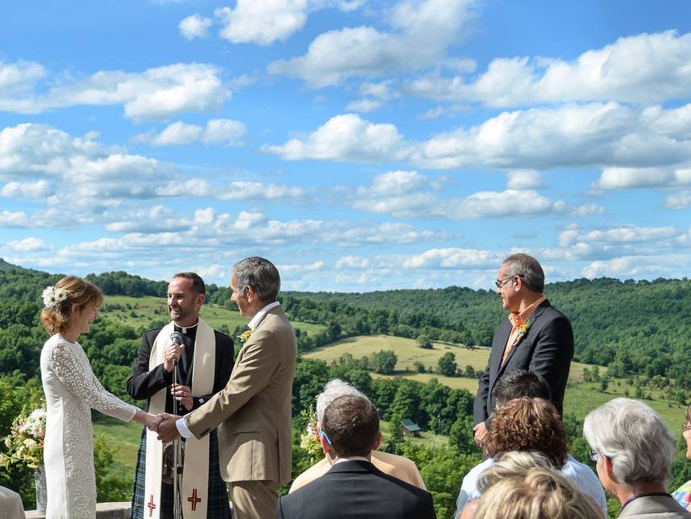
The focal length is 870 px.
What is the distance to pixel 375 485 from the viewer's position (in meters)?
3.46

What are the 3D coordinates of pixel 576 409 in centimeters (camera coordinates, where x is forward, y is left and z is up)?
(6978, -1853, -1207)

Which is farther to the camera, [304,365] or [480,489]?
[304,365]

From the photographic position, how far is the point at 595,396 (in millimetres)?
72498

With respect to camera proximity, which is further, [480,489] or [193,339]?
[193,339]

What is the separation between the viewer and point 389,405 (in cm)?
6748

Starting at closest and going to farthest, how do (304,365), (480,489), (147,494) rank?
(480,489), (147,494), (304,365)

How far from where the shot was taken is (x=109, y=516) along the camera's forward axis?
24.3ft

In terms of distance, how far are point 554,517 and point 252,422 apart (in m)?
3.63

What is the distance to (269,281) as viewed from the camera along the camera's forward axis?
17.6 feet

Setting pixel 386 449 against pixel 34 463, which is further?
pixel 386 449

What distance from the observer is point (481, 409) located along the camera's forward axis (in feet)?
19.4

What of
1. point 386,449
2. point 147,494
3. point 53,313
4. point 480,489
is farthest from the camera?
point 386,449

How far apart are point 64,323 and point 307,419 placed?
298 centimetres

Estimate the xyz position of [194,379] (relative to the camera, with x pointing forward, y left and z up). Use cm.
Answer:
(622, 108, -86)

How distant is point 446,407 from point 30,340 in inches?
1203

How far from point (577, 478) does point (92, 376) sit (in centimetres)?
314

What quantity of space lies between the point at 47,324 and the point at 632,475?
3.64 metres

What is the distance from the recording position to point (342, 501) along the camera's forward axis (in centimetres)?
341

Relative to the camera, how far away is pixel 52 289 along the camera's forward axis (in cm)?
541

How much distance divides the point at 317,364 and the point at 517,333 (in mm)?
57798

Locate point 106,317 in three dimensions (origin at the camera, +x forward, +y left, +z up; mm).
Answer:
(74077, 20499, -4972)

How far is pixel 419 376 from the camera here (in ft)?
245
